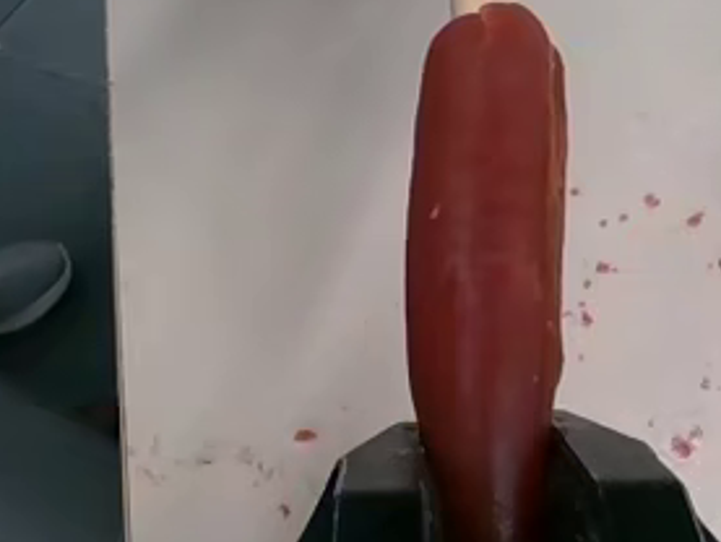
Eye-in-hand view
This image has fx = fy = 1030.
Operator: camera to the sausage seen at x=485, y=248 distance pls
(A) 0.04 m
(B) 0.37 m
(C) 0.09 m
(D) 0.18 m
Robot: (C)
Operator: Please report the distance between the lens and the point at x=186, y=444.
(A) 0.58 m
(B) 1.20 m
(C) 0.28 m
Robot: (C)
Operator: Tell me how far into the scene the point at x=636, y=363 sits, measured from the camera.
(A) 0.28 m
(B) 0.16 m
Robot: (A)
